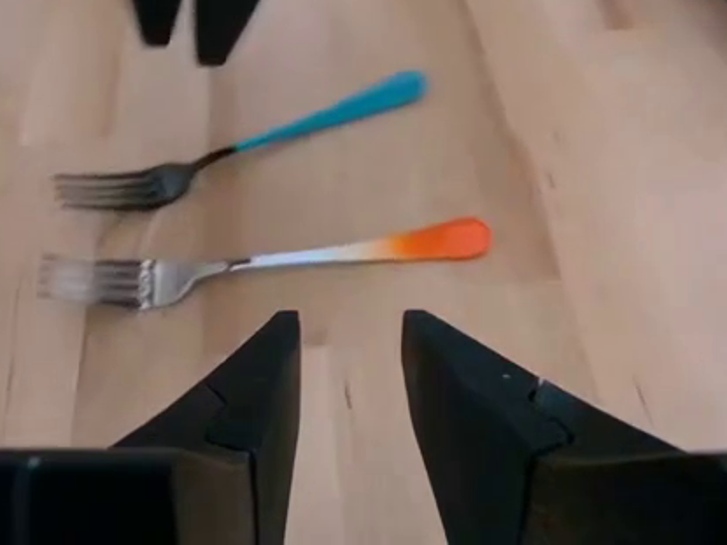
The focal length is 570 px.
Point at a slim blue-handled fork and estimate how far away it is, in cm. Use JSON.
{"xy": [148, 188], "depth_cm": 24.4}
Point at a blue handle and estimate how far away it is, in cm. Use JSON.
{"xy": [402, 90], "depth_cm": 27.0}
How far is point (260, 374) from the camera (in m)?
0.08
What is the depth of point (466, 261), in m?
0.22
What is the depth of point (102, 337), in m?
0.21
